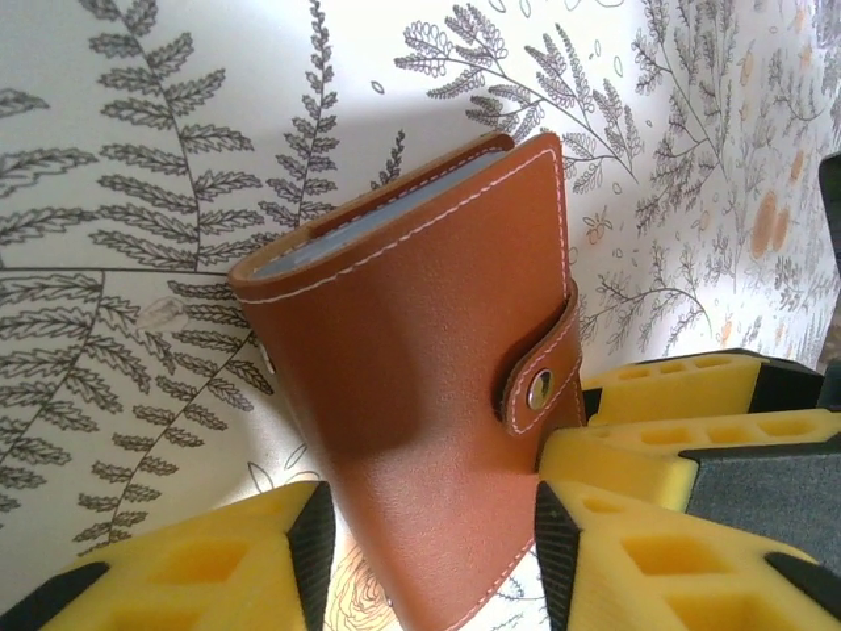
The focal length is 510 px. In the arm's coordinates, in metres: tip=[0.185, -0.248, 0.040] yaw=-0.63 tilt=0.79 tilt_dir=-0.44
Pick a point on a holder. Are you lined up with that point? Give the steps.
Holder: pixel (421, 370)
Where the gripper would land if it went straight down: (398, 480)
Gap right in the image ≈ 0.004 m
Gap up in the image ≈ 0.023 m
Image right, in the arm's axes = (cos(yaw), sin(yaw)) = (cos(-0.63), sin(-0.63)) = (0.808, -0.589)
Image up, in the arm's axes = (-sin(yaw), cos(yaw)) = (0.589, 0.808)
Move = gap right · image right + gap up · image up = 0.004 · (0.808, -0.589) + 0.023 · (0.589, 0.808) = (0.017, 0.016) m
Target = tip + move = (0.185, -0.248) + (0.017, 0.016) = (0.202, -0.232) m
Length of the move = √(0.017² + 0.016²) = 0.023 m
Lined up (within 0.02 m)? 0.023 ≥ 0.02, so no
